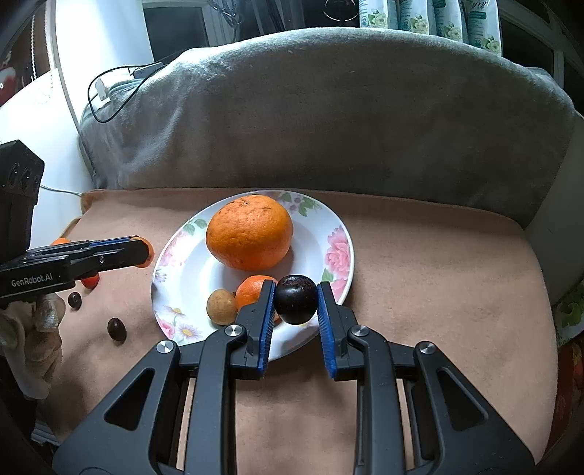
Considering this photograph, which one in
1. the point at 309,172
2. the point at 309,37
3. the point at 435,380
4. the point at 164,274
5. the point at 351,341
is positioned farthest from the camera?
the point at 309,172

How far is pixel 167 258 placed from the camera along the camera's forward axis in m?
0.194

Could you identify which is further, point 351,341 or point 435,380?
point 351,341

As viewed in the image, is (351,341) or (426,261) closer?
(351,341)

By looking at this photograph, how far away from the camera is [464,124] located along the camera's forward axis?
0.462 feet

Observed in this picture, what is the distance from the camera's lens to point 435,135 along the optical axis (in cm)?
16.1

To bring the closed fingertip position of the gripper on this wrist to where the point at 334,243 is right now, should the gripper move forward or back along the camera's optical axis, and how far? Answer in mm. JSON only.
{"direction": "forward", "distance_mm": 53}

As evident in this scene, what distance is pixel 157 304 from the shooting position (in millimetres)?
155

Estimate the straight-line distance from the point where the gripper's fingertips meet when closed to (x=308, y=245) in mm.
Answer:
74

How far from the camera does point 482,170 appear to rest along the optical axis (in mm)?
162

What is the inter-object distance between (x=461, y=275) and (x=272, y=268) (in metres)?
0.173

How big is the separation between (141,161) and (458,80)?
0.394 meters

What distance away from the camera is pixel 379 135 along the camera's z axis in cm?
18.2

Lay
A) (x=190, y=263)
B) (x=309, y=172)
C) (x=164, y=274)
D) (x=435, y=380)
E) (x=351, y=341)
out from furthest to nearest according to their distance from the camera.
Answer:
(x=309, y=172), (x=190, y=263), (x=164, y=274), (x=351, y=341), (x=435, y=380)

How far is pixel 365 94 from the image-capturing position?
0.159 meters

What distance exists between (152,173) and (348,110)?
277mm

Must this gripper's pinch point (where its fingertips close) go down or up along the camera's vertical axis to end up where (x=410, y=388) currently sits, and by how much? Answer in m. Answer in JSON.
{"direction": "down", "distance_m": 0.021}

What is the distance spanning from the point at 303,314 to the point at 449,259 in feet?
0.499

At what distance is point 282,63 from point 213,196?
0.182 meters

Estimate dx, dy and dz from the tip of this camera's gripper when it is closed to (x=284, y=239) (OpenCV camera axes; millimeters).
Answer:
(-8, -30, 46)

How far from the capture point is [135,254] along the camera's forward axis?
0.436 ft

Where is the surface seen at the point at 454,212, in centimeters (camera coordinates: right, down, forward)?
(17.5, -2.0, 19.9)

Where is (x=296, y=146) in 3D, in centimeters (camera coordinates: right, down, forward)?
(0.3, -8.4, 21.3)

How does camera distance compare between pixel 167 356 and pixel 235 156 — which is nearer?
pixel 167 356

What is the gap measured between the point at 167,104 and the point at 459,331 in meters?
0.371

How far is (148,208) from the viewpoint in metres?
0.309

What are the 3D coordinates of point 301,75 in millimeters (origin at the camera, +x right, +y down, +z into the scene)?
(7, -134, 161)
